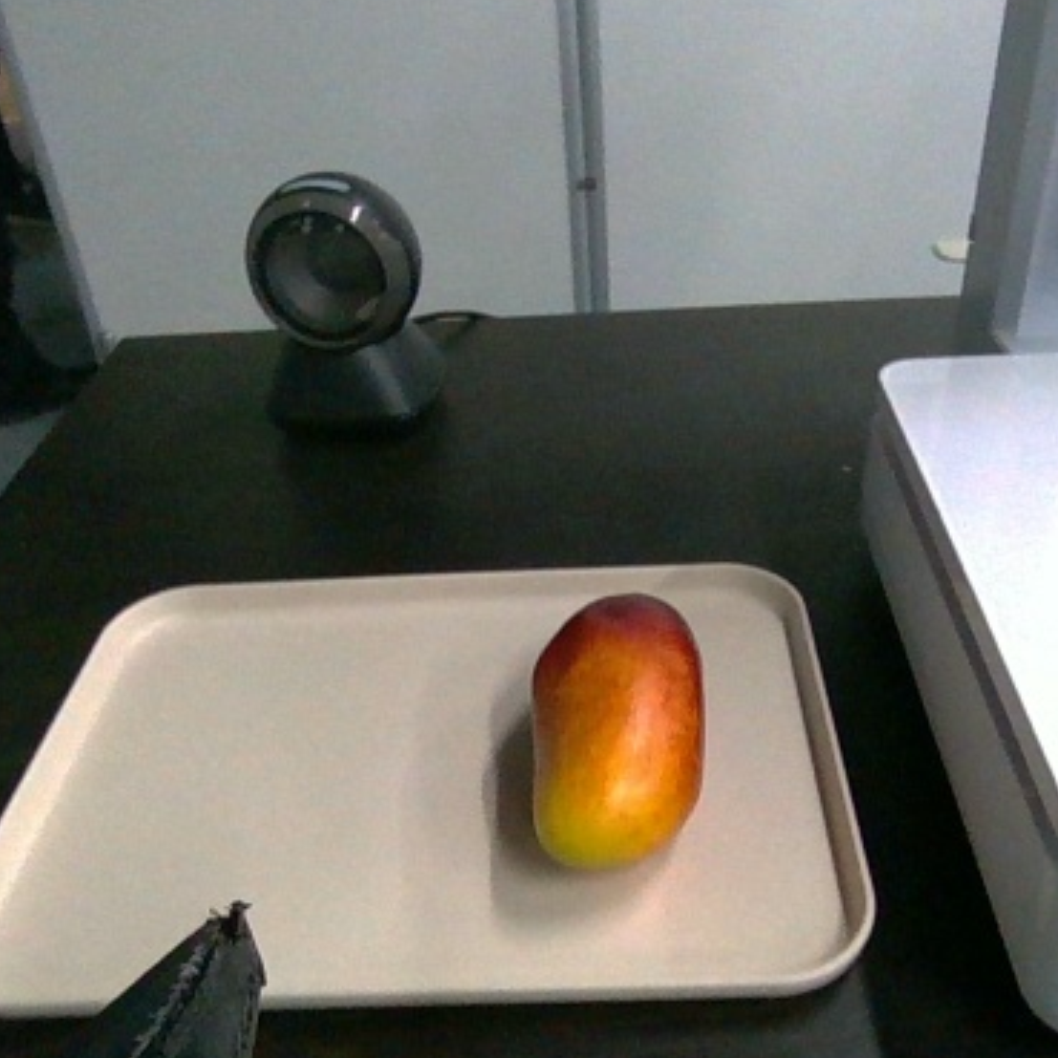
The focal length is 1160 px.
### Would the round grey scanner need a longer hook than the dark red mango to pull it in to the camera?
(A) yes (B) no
(A)

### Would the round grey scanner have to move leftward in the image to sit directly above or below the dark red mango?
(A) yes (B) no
(B)

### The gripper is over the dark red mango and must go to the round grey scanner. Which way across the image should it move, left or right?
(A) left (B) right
(A)

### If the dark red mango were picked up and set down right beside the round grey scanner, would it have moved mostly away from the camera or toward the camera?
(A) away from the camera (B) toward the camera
(A)

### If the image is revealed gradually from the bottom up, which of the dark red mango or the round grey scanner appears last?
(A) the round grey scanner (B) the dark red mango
(A)

